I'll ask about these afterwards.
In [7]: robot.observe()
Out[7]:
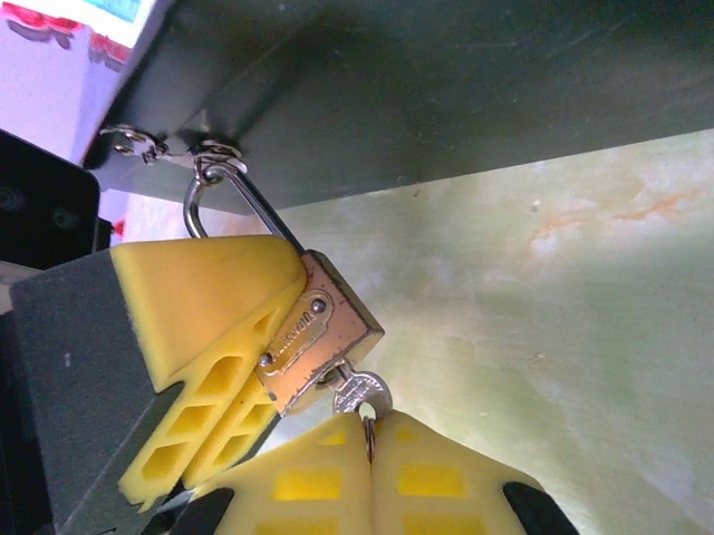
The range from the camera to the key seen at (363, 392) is 94mm.
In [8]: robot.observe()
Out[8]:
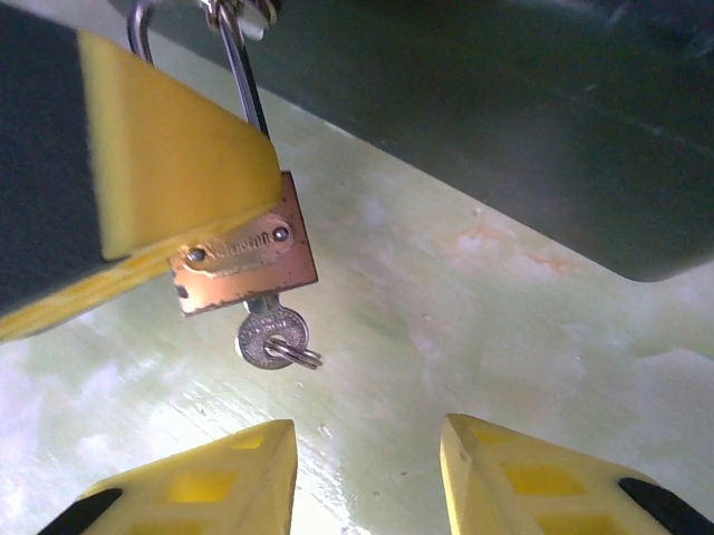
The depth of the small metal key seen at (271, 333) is 98mm.
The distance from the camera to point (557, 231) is 117mm.
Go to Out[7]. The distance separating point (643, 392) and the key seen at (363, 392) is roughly 55mm.
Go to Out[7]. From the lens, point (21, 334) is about 95mm away.
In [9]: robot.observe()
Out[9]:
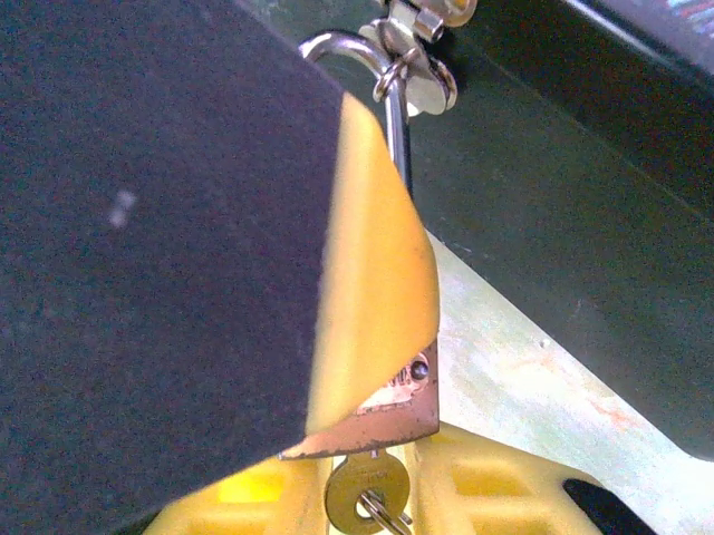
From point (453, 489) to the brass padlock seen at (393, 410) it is 15mm.
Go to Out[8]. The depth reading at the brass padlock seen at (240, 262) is 91mm.
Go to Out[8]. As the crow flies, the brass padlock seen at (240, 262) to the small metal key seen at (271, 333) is 18mm.
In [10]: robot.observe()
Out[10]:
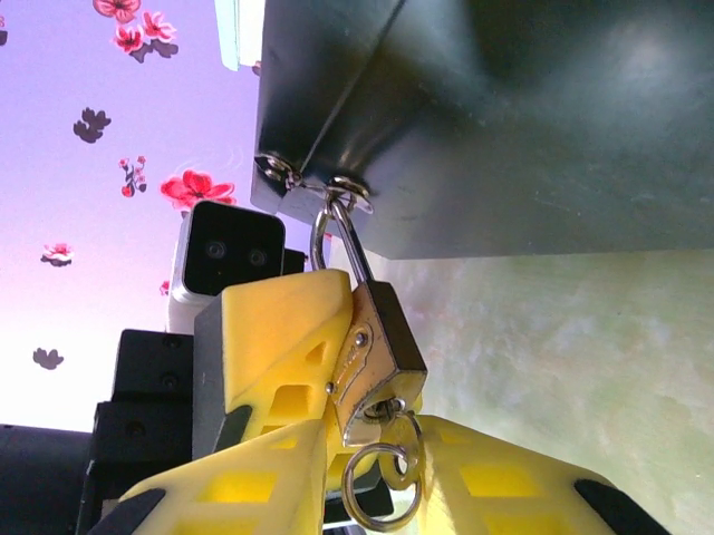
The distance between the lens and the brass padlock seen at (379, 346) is 90mm.
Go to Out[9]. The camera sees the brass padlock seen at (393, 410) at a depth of 72mm.
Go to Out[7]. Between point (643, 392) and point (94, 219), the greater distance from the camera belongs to point (94, 219).
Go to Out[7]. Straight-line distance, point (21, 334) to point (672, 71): 134mm.
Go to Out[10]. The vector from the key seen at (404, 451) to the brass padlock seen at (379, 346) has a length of 23mm.
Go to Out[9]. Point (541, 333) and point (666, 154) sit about 74mm from each other.
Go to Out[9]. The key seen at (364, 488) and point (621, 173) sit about 69mm from each other.
